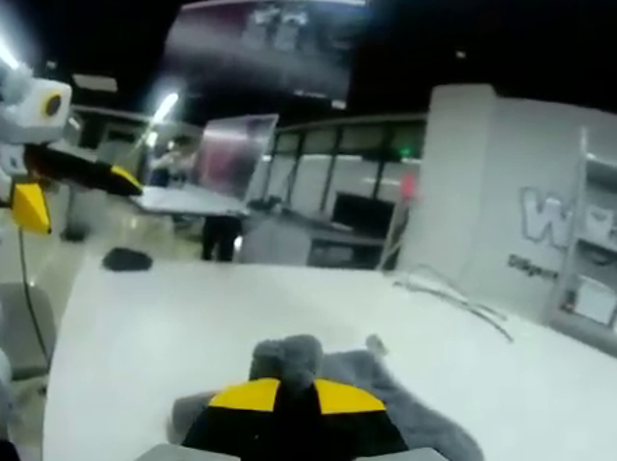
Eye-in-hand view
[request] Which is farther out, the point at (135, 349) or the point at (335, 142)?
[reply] The point at (335, 142) is the more distant one.
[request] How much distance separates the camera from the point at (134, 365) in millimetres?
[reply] 217 mm.
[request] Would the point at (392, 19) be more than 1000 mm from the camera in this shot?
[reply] Yes.
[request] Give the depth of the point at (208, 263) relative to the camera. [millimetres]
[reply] The depth is 633 mm.
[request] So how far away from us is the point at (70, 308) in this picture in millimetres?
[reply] The point at (70, 308) sits about 260 mm away.
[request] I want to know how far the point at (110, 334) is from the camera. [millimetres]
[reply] Its depth is about 248 mm.
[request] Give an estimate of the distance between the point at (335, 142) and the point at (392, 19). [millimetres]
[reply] 2961 mm
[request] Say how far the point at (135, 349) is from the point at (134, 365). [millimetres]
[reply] About 30 mm, straight-line.
